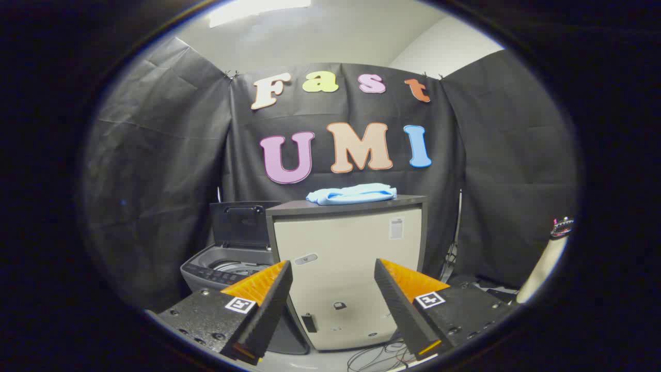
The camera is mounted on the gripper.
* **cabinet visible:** yes
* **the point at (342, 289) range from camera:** 376 millimetres
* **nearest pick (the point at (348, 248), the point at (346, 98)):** the point at (348, 248)
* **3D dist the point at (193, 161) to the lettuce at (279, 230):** no lettuce in this image
